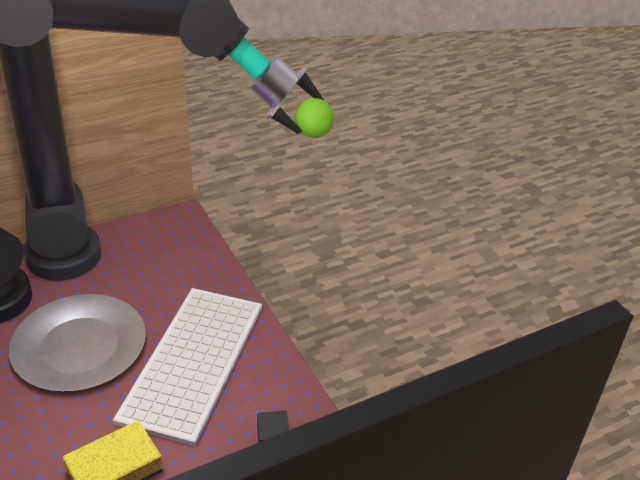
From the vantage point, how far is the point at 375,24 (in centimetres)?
437.4

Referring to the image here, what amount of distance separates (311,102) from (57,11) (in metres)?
0.453

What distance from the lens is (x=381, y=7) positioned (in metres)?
4.316

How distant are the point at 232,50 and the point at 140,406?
609 mm

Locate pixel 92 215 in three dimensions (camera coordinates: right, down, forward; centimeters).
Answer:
(-45.4, -4.9, 158.9)

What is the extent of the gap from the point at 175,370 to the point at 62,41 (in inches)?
23.26

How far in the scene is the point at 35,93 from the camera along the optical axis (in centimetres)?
121.4

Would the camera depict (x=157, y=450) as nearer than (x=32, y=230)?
Yes

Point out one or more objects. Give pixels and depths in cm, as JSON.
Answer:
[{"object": "plate", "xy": [77, 342], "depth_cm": 130.2}, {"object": "keyboard", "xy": [190, 367], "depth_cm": 125.4}]

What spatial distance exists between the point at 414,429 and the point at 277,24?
3947mm

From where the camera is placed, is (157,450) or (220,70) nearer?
(157,450)

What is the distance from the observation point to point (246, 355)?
1301 millimetres

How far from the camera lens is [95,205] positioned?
5.180 feet

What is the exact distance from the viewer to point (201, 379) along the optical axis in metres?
1.236

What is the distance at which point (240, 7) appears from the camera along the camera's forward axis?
4.179m

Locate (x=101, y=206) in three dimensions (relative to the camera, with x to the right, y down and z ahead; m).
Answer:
(-0.435, -0.067, 1.587)

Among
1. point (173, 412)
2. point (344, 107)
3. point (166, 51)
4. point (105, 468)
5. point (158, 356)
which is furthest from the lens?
point (344, 107)

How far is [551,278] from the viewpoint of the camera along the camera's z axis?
289.4 cm
